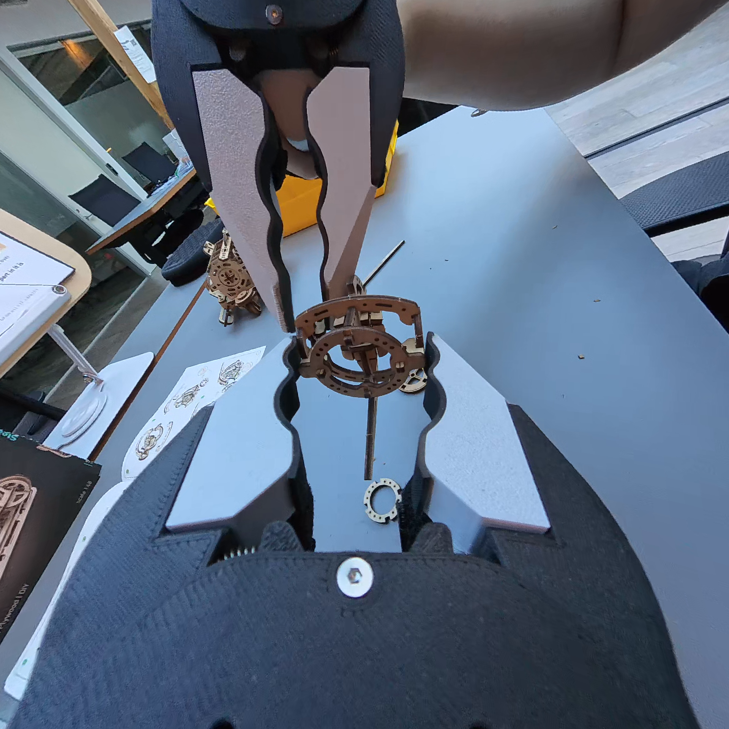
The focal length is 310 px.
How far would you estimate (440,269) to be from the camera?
297 millimetres

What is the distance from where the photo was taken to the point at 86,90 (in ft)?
13.80

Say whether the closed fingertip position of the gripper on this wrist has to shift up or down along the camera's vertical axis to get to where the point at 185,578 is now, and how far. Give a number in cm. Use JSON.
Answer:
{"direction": "down", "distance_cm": 5.2}

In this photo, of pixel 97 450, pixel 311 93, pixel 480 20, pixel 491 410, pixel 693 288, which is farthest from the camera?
pixel 97 450

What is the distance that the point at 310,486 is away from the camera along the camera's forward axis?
218 mm

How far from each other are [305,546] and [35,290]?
449mm

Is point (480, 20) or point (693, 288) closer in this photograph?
point (480, 20)

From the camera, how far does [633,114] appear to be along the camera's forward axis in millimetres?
1510

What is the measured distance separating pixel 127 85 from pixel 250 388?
7.39 metres

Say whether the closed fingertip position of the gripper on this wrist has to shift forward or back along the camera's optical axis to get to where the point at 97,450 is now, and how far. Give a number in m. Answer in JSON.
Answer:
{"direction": "forward", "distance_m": 0.235}

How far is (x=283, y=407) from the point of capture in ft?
0.32

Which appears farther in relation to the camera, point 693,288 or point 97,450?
point 97,450

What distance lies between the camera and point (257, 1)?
0.353ft

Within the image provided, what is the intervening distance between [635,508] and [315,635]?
0.526 ft

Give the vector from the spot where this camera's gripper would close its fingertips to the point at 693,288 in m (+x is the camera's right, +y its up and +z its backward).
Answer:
(0.301, 0.055, -0.126)

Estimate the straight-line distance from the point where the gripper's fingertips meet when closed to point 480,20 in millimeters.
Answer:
210

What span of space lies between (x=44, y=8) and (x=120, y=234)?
4.83 m

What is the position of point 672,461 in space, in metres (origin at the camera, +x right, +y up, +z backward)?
(0.142, -0.044, -0.141)

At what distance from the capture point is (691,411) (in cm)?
14.8

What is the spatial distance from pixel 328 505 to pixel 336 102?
0.699 feet

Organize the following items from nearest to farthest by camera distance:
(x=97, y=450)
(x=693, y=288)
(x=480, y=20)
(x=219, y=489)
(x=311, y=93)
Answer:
(x=219, y=489)
(x=311, y=93)
(x=480, y=20)
(x=693, y=288)
(x=97, y=450)

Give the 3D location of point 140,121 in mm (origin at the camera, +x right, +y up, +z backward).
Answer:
(-3563, 3859, -4860)

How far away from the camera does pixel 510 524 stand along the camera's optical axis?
62 millimetres

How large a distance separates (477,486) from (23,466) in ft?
1.39

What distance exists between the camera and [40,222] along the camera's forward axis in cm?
345.2

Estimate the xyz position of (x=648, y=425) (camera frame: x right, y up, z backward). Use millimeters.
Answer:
(142, -30, -153)

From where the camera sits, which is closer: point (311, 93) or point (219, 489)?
point (219, 489)
